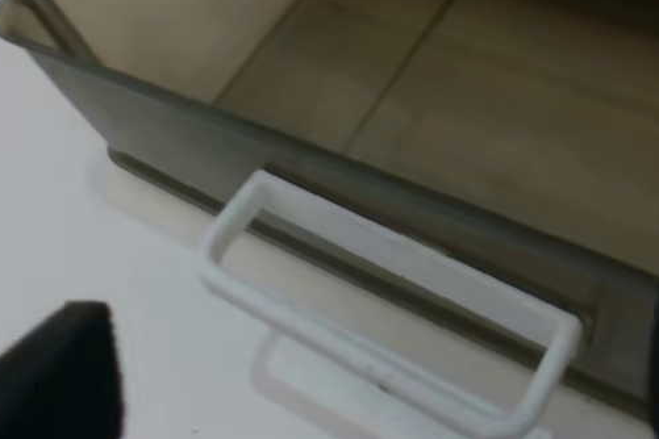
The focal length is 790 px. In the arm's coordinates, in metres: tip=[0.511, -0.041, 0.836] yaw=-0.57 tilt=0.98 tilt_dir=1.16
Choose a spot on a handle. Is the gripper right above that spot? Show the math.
Handle: pixel (351, 348)
Where the gripper would land: below the image
Error right in the image ≈ -0.027 m
Error up in the image ≈ 0.028 m
Image right, in the arm's axes = (cos(yaw), sin(yaw)) = (cos(-0.57), sin(-0.57)) = (0.842, -0.540)
Image up, in the arm's axes = (-sin(yaw), cos(yaw)) = (0.540, 0.842)
Move = error right × image right + error up × image up = -0.027 × (0.842, -0.540) + 0.028 × (0.540, 0.842) = (-0.008, 0.038) m
Goal = tip + move = (0.511, -0.041) + (-0.008, 0.038) = (0.503, -0.003) m
Distance to move = √((-0.008)² + 0.038²) = 0.039 m
Lined up (within 0.02 m)? 0.039 ≥ 0.02, so no
